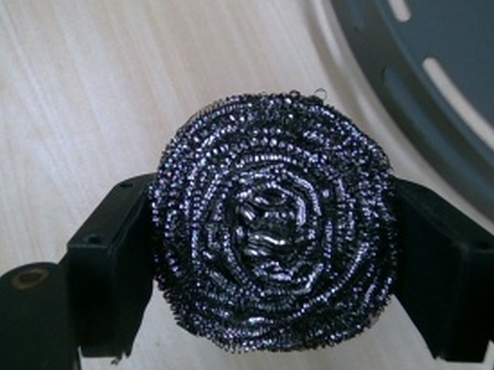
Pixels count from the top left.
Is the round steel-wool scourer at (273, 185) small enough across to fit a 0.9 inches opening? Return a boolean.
false

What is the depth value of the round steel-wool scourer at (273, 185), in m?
Close to 0.071 metres.

